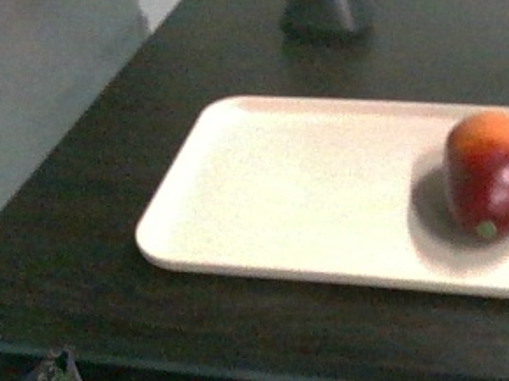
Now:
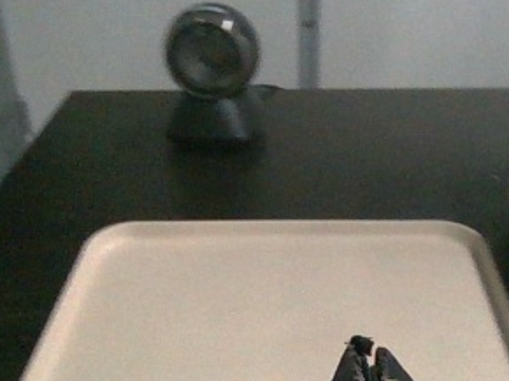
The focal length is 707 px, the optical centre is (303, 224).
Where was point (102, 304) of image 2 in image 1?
[215, 163]
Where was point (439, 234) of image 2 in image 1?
out of view
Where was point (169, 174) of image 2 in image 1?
[280, 60]
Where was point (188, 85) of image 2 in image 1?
out of view
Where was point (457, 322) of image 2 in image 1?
out of view
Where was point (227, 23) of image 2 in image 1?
out of view
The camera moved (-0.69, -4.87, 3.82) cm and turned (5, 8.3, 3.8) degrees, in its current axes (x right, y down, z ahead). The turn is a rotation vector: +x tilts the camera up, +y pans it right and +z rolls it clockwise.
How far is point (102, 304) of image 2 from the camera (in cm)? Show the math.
Same point in image 1: (215, 163)
Lens distortion: small
Corrected for the turn = (215, 163) rotated by (-5, -8.3, -3.8) degrees = (107, 234)
Shift in y = 234 - 304 = -70 px
Pixels from centre = 234 - 224 = 10 px
Depth = (focal length × move down - pixels from centre × move ahead) / shift = (707 × (-4.87) - 10 × 3.82) / (-70) = (-3443.09 - 38.2) / (-70) = -3481.29 / (-70) = 49.7 cm
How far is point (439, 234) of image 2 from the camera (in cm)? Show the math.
Same point in image 1: out of view, so can't triangulate
Depth by eye ≈ 55.5 cm
